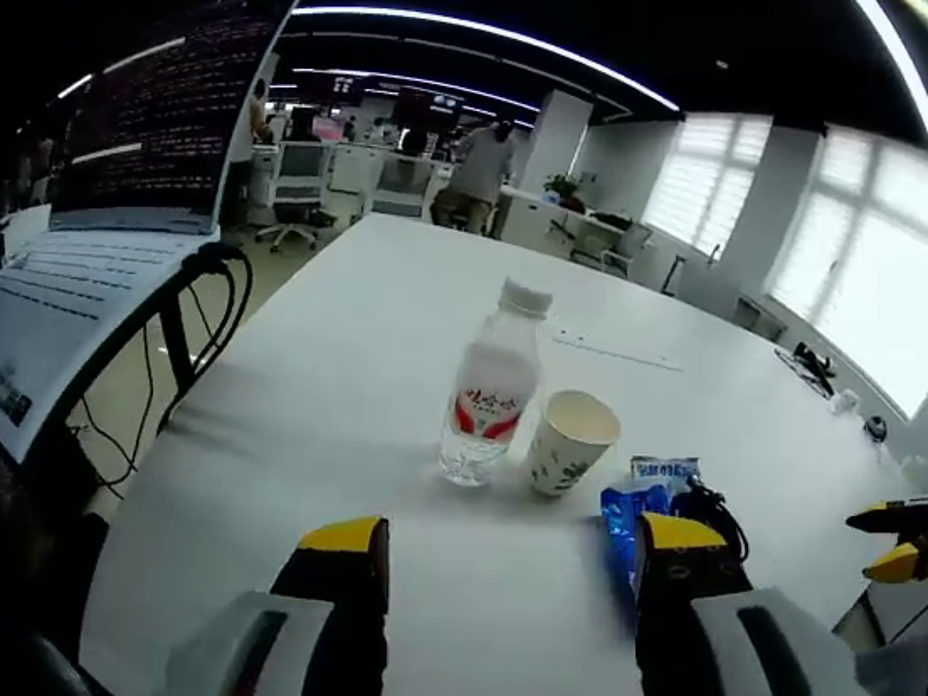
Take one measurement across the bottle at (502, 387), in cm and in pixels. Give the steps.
True size ≈ 5.1 cm
Opposite edges: (458, 372), (529, 396)
Apparent size = √((529 - 458)² + (396 - 372)²) = 75 px
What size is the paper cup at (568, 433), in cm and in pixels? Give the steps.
True size ≈ 9.1 cm
Opposite edges: (528, 476), (599, 402)
Apparent size = √((599 - 528)² + (476 - 402)²) = 103 px
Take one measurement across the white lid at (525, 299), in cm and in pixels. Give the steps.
True size ≈ 3.1 cm
Opposite edges: (503, 290), (548, 308)
Apparent size = √((548 - 503)² + (308 - 290)²) = 48 px
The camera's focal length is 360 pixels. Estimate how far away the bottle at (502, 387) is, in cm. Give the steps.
Distance = focal length · true size / apparent size = 360 · 5.1 / 75 = 24.5 cm
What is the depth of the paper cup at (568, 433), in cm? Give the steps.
Distance = focal length · true size / apparent size = 360 · 9.1 / 103 = 31.8 cm
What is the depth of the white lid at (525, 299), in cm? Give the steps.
Distance = focal length · true size / apparent size = 360 · 3.1 / 48 = 23.2 cm
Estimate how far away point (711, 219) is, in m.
3.304
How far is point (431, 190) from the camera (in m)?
2.424
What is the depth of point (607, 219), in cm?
357.7
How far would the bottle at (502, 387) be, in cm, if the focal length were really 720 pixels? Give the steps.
Distance = focal length · true size / apparent size = 720 · 5.1 / 75 = 49.0 cm
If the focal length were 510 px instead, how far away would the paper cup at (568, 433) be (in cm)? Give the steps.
Distance = focal length · true size / apparent size = 510 · 9.1 / 103 = 45.1 cm
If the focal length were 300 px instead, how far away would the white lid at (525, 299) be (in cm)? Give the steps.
Distance = focal length · true size / apparent size = 300 · 3.1 / 48 = 19.4 cm
